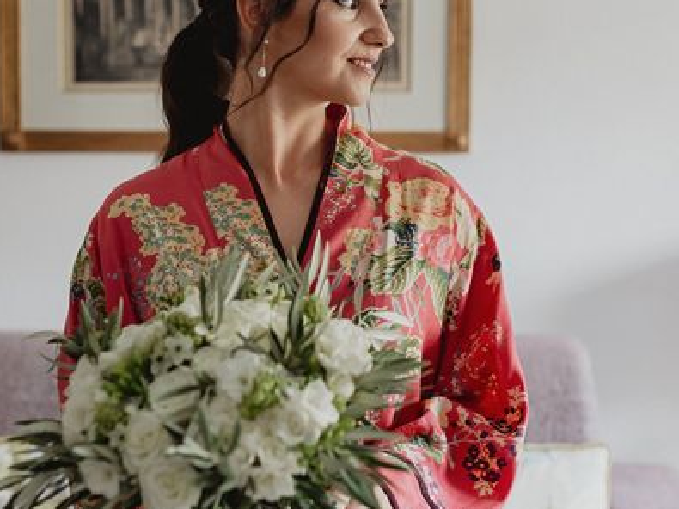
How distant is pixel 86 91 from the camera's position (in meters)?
2.29

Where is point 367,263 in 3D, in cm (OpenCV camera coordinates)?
(3, 1, 126)

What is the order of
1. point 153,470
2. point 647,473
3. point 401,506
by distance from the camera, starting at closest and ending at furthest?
1. point 153,470
2. point 401,506
3. point 647,473

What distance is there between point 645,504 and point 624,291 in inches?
16.9

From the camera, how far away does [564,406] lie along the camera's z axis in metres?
2.13

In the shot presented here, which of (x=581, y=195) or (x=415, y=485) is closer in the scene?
(x=415, y=485)

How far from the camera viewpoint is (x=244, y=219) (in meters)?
1.27

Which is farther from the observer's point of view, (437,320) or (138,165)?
(138,165)

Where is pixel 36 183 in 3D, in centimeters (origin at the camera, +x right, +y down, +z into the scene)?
(-59, -14, 230)

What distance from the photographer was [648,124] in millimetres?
2288

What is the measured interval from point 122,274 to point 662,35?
1.38 metres

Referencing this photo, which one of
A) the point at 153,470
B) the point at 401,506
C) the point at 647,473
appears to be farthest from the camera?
the point at 647,473

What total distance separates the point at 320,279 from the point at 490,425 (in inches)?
13.5

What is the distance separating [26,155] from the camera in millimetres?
2295

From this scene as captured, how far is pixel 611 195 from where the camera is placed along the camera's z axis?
2297 mm

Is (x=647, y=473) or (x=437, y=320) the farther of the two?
(x=647, y=473)

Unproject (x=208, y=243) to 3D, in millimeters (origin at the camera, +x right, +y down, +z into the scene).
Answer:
(-140, -12, 1267)

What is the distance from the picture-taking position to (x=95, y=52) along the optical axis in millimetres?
2278

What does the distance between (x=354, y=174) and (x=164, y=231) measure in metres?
0.22

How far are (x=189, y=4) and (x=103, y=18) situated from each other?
0.17 metres

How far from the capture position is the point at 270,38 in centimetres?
128

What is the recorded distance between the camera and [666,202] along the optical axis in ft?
7.53

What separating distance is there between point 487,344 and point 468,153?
3.45 ft
